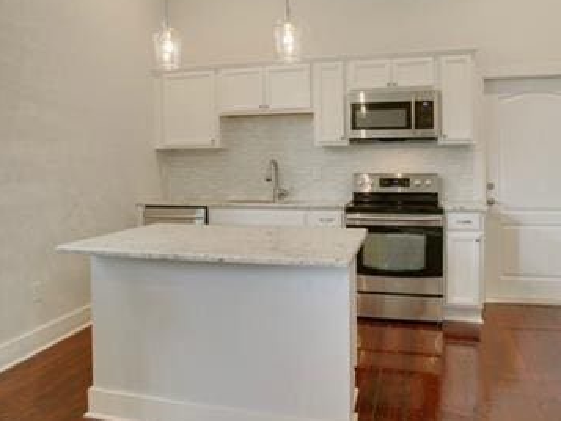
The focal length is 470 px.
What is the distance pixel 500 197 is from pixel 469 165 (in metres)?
0.42

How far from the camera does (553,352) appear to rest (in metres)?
3.37

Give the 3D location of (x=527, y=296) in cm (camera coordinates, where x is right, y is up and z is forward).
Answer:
(227, -77, 445)

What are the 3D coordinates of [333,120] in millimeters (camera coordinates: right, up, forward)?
(496, 851, 4288)

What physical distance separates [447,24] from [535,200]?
1.83m

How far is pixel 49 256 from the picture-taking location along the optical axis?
3475 mm

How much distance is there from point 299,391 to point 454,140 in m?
2.71

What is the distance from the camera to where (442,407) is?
265cm

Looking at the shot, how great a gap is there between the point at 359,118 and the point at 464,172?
1123mm

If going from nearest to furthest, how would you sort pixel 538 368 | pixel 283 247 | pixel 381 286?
pixel 283 247
pixel 538 368
pixel 381 286

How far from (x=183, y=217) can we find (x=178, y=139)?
89 centimetres

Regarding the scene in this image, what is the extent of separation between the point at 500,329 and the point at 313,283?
2349 millimetres

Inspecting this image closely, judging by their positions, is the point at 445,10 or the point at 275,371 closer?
the point at 275,371

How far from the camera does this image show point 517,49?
418 cm

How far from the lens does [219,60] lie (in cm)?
484

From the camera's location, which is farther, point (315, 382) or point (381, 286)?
point (381, 286)

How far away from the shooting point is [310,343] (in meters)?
2.23

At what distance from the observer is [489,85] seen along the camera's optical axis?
431 centimetres

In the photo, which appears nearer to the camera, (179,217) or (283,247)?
(283,247)

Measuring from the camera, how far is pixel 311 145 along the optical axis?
184 inches

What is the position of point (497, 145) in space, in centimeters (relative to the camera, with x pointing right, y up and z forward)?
(203, 62, 437)

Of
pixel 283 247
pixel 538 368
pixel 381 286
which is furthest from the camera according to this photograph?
pixel 381 286

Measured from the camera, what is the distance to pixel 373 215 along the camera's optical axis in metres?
3.97
